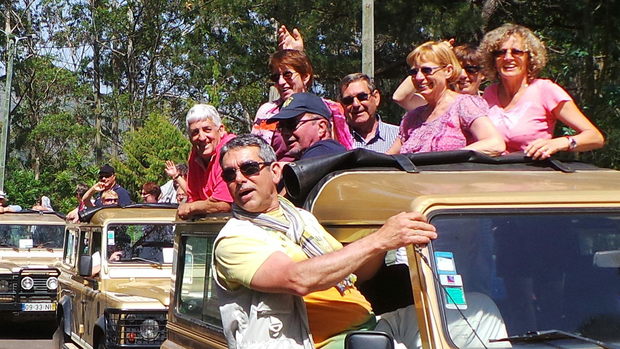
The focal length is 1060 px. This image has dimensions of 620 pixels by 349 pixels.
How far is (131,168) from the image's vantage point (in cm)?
2753

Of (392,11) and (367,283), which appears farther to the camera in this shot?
(392,11)

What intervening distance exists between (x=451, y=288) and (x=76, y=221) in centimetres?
1004

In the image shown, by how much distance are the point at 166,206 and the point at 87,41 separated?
34.2m

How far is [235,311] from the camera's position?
3445mm

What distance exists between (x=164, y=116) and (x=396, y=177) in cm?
2694

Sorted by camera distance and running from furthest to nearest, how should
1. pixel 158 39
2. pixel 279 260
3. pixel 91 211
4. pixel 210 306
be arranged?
1. pixel 158 39
2. pixel 91 211
3. pixel 210 306
4. pixel 279 260

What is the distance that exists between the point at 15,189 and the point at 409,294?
3725 centimetres

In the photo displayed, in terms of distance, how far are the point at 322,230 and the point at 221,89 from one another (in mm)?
29132

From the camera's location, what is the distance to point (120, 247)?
1064 cm

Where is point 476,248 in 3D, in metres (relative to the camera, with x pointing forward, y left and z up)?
(3.32, -0.49, -0.22)

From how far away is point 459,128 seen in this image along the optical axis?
5119 millimetres

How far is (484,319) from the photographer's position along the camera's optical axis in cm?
324

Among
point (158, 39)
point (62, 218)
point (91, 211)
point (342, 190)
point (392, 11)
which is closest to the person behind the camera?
point (342, 190)

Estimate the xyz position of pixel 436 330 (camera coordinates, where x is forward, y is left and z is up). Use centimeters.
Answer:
(315, -35, -44)

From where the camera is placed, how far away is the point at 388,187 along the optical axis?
3698mm

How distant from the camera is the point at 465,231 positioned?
10.9 feet

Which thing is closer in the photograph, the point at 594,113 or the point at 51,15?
the point at 594,113

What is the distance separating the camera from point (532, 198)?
11.3 ft

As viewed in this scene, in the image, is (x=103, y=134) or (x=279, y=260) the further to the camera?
(x=103, y=134)

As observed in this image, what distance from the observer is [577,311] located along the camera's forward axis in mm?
3307

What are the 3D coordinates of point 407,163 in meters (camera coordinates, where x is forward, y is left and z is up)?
(3.96, -0.35, 0.04)

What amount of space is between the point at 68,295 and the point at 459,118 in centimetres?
688
